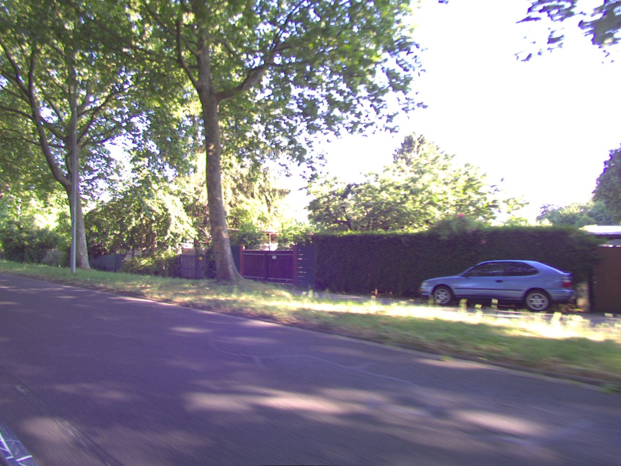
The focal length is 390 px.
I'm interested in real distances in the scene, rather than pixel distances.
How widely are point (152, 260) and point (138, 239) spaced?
3096 millimetres

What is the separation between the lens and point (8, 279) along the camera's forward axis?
1586 centimetres

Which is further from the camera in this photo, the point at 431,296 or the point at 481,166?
the point at 481,166

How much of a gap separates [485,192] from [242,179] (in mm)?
14692

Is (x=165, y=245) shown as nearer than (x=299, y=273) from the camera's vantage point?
No

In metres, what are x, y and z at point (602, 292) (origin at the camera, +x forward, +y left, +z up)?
(11.07, -8.16, -1.61)

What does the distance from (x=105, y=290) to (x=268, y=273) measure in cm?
915

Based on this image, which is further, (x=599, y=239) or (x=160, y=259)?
(x=160, y=259)

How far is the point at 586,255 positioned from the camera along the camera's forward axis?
1116 cm

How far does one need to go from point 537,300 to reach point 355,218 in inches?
433

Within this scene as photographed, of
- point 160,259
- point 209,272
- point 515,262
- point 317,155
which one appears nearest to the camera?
point 515,262

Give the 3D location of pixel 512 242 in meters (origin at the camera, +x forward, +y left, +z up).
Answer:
(12.44, -6.39, -0.30)

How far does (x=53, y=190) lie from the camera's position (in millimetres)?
24355

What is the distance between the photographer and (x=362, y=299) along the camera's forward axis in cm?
1287

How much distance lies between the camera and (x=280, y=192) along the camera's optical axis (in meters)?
26.8

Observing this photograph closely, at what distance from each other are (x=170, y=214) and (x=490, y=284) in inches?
664

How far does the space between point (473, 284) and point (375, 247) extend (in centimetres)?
468

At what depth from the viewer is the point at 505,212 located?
1804 cm

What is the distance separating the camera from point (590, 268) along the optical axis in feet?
36.7

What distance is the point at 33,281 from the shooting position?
14831 millimetres

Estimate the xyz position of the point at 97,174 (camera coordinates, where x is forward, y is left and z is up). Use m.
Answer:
(22.53, 12.59, 3.38)

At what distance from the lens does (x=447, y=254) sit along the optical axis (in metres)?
13.7

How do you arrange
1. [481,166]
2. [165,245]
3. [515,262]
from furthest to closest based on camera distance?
[165,245]
[481,166]
[515,262]
